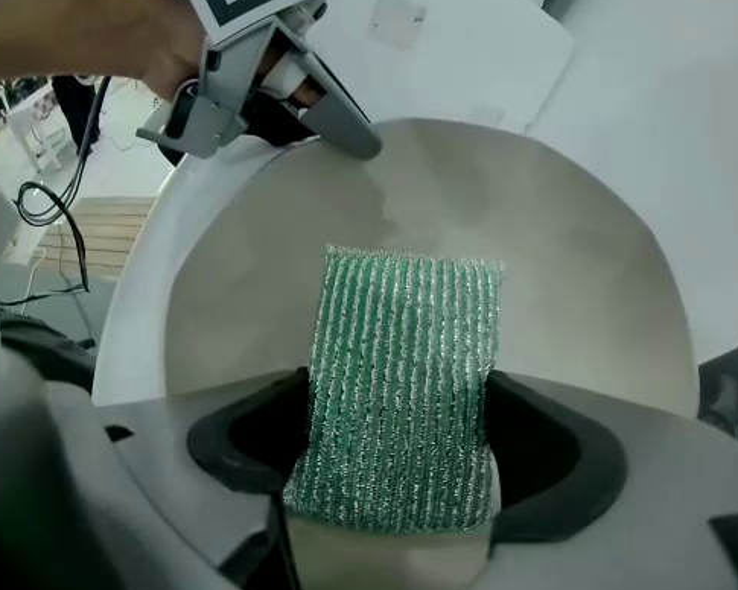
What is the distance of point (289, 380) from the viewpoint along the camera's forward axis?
82mm

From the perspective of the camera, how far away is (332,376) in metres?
0.086

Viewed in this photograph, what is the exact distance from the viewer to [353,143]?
0.151 m

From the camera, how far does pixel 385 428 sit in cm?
7.7

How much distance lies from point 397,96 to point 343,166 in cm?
16.6

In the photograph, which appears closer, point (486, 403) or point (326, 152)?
point (486, 403)

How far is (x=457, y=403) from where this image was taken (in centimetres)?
7.6

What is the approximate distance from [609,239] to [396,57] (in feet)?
0.976

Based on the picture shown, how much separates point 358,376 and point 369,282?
0.037 metres

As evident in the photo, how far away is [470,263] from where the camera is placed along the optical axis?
0.092 m

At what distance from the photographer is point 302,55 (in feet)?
0.286

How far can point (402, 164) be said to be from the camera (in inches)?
7.07

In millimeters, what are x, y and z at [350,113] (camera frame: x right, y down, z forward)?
(-15, -121, 126)

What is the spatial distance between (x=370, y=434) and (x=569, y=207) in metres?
0.209

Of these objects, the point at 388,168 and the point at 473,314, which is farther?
the point at 388,168

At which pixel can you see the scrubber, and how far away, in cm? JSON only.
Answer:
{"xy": [396, 388], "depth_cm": 8.1}

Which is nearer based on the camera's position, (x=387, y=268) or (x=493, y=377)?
(x=493, y=377)

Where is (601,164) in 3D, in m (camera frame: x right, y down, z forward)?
(0.279, -0.148, 0.166)
